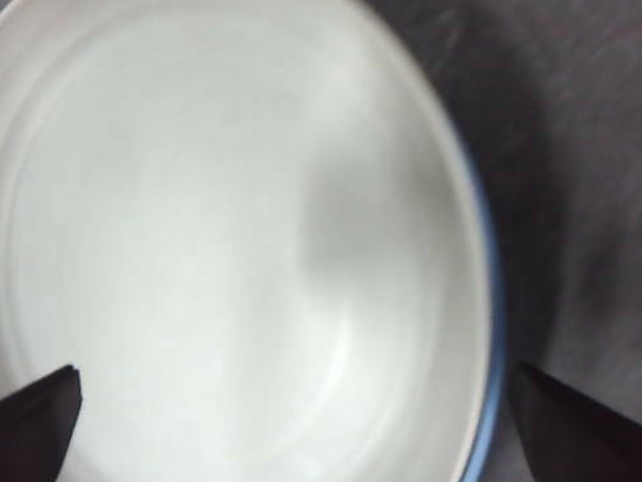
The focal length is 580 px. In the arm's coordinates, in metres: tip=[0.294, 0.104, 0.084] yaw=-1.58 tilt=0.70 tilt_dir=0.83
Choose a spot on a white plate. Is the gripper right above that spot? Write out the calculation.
White plate: at (207, 244)
Going straight down, the gripper lands at: (391, 358)
Error right in the picture: about -0.065 m
Error up in the picture: about 0.034 m
Picture right, in the arm's axes = (cos(yaw), sin(yaw)) = (cos(-1.58), sin(-1.58)) = (-0.009, -1.000)
Picture up, in the arm's axes = (-sin(yaw), cos(yaw)) = (1.000, -0.009)
Move = error right * picture right + error up * picture up = -0.065 * (-0.009, -1.000) + 0.034 * (1.000, -0.009) = (0.035, 0.065) m
Target = tip + move = (0.294, 0.104) + (0.035, 0.065) = (0.329, 0.169) m
Distance to move = sqrt(0.035^2 + 0.065^2) = 0.074 m
Lined up (within 0.02 m)? 0.074 >= 0.02, so no
